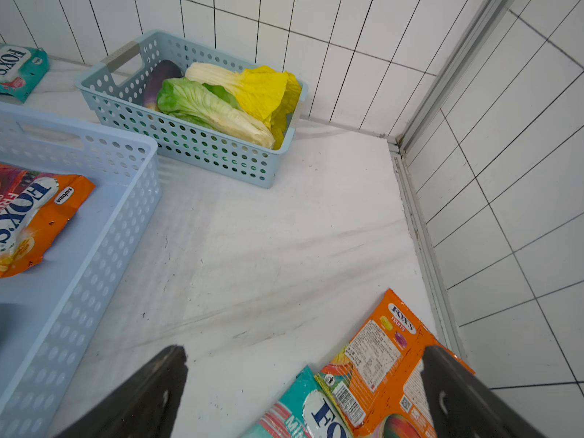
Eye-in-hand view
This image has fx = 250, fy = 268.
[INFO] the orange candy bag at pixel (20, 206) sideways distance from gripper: 31.1 cm to the left
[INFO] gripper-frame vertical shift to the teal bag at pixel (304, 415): 18.2 cm down
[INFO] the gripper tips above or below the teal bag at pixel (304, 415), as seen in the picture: above
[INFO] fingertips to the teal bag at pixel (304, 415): 19.7 cm
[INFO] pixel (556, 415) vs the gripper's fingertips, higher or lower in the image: lower
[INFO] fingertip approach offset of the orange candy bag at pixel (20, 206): 17.9 cm
